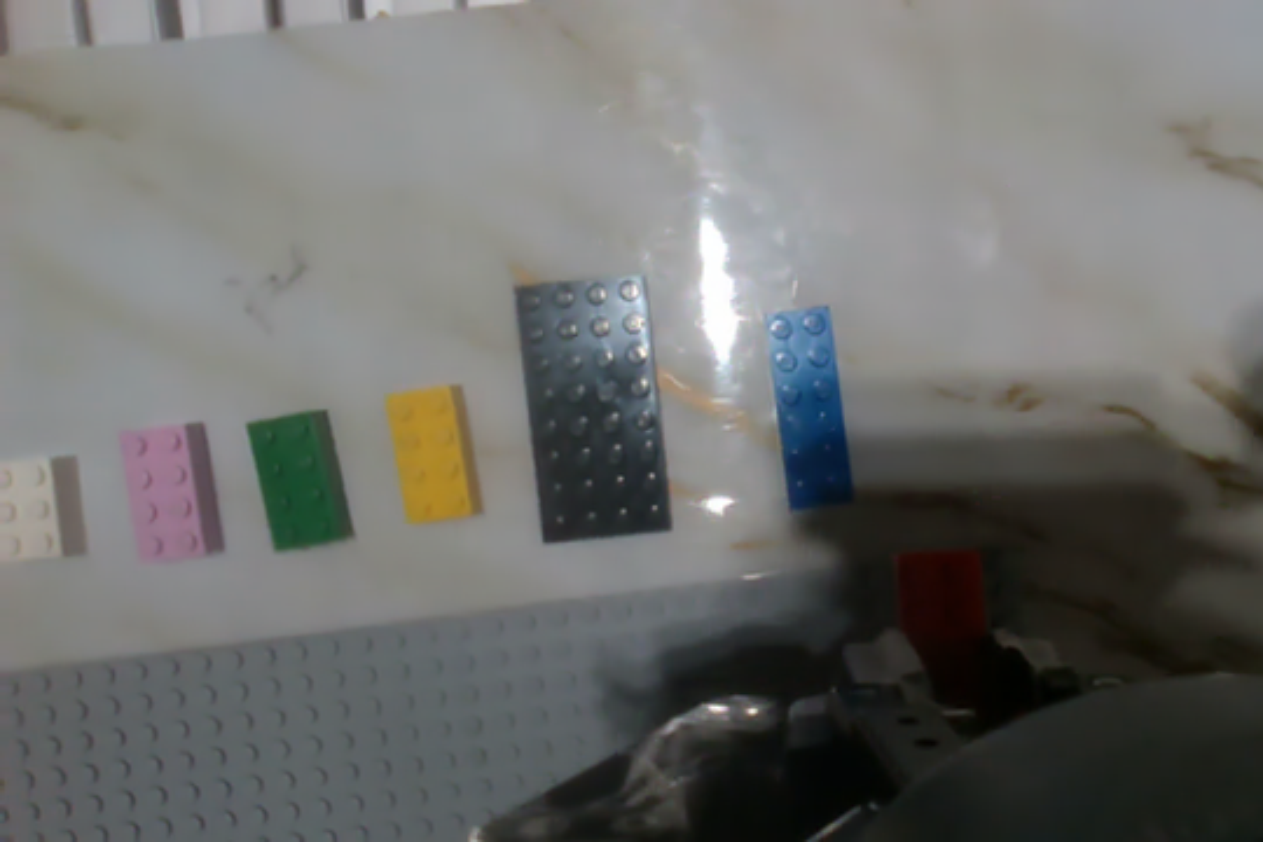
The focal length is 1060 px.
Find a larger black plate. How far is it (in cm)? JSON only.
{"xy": [595, 410], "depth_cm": 26.1}
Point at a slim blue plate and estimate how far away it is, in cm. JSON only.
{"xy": [810, 403], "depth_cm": 25.9}
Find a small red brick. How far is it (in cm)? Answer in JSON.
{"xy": [941, 595], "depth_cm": 21.2}
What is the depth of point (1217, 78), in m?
0.261
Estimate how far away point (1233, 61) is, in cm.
26.1
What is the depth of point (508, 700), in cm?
26.5
